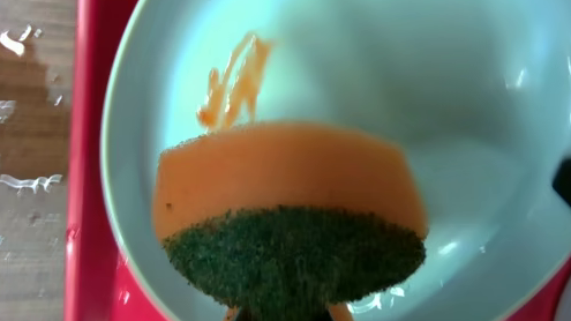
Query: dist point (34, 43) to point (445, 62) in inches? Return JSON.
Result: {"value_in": 5.4}
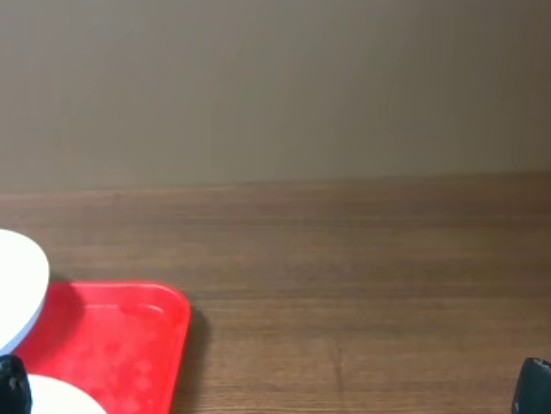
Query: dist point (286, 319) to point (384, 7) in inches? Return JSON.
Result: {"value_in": 14.0}
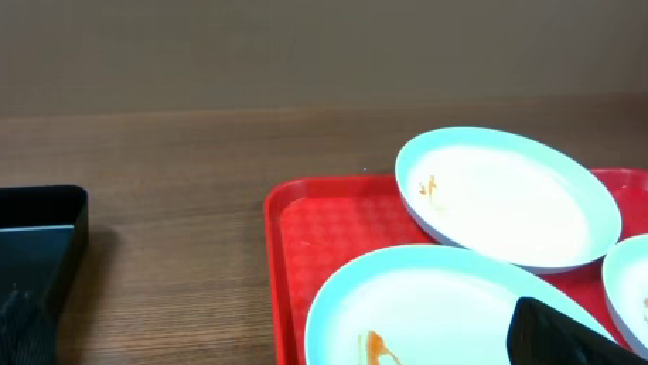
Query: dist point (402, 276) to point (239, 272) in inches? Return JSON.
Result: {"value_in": 4.8}
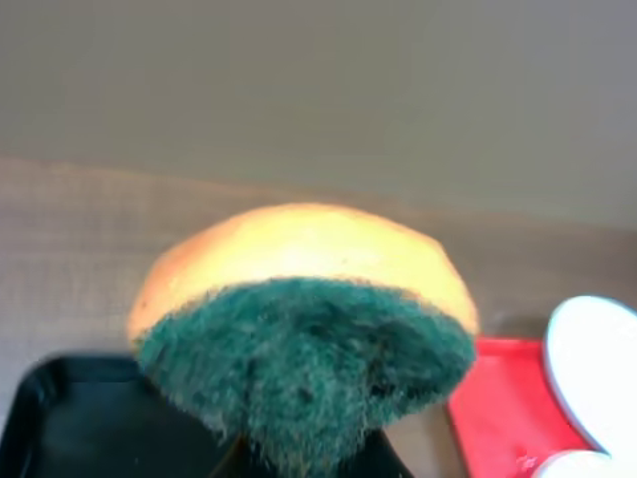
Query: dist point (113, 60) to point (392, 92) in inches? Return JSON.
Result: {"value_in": 10.5}
